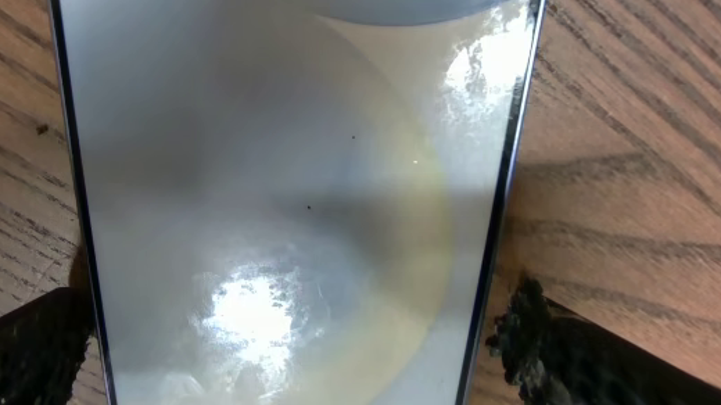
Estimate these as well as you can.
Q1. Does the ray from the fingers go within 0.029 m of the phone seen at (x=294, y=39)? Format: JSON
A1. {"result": false}

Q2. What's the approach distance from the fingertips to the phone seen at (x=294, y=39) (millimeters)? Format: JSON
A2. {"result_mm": 6}

